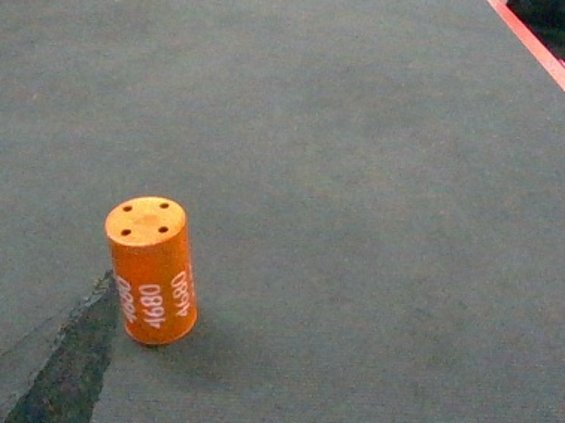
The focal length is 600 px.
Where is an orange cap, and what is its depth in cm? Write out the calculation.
Position in the image: (151, 270)
Edges: (142, 196), (160, 344)
Size in the image = √((160 - 142)² + (344 - 196)²) = 149 px
Actual size ≈ 9.0 cm
Distance = focal length · actual size / size in the image = 600 · 9.0 / 149 = 36.2 cm
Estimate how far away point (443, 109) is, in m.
0.677
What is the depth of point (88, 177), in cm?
52.6
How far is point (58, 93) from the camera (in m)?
0.691
